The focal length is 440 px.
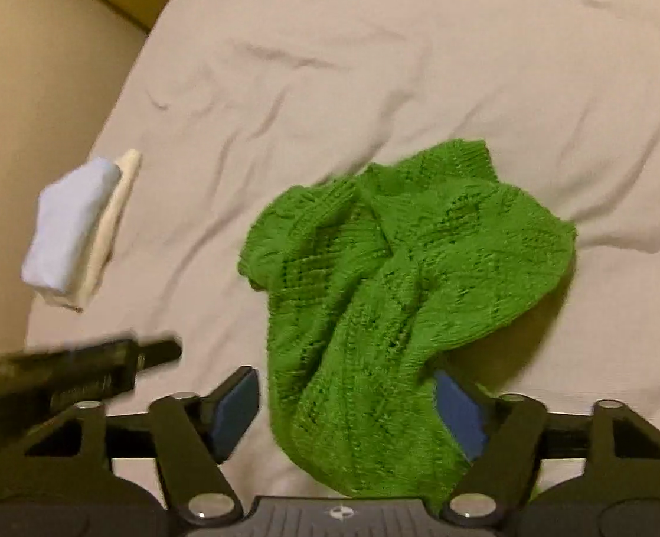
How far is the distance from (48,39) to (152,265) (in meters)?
1.57

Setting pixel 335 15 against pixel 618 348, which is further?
pixel 335 15

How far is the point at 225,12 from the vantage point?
0.72 metres

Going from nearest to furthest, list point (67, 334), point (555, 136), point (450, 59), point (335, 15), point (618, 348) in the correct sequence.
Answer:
point (618, 348), point (555, 136), point (450, 59), point (335, 15), point (67, 334)

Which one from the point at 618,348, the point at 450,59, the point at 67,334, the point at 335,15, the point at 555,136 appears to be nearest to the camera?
the point at 618,348

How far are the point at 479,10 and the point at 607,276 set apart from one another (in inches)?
12.57

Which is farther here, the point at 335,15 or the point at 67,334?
the point at 67,334

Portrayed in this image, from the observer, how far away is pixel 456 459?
265 mm

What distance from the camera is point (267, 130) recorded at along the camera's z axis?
0.54m

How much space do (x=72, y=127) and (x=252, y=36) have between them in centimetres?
134.0

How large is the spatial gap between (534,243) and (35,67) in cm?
191.9

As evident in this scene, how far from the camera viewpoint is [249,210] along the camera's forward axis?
50.6cm

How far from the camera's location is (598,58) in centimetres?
31.3

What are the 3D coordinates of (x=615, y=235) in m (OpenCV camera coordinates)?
(0.218, -0.027, 0.284)

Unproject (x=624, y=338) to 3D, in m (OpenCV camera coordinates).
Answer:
(0.208, 0.048, 0.257)

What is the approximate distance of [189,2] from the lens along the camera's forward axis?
0.87m

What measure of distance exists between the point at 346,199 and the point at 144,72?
0.75 metres

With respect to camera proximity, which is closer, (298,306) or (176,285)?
(298,306)

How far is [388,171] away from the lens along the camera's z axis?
1.278 feet

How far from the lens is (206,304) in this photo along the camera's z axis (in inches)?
19.56

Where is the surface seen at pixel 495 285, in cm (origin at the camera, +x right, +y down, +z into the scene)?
(11.0, 1.1, 27.6)

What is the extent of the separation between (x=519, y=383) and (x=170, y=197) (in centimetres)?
53.5

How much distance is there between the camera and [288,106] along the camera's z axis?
0.53 metres
